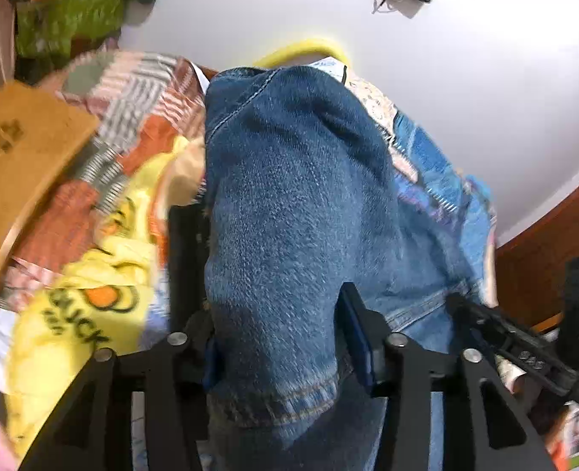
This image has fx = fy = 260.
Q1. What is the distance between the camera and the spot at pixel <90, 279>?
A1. 18.4 centimeters

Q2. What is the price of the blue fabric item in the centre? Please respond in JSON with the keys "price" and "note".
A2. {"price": null, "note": "The price cannot be determined from the photo."}

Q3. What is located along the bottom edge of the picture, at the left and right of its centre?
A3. They are black mechanical gripper fingers with visible screws.

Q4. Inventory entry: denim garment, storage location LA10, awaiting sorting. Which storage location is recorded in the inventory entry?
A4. Storage location LA10.

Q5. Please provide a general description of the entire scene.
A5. A black gripper is positioned at a large piece of blue fabric that fills the centre of the view. Behind it lie various patterned textiles, including yellow printed material on the left. Pale surfaces and brown areas are visible in the blurred surroundings.

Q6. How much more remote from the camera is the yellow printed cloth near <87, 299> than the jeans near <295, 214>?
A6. 6.8 centimeters

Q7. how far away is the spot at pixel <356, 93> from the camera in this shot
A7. 40.2 centimeters

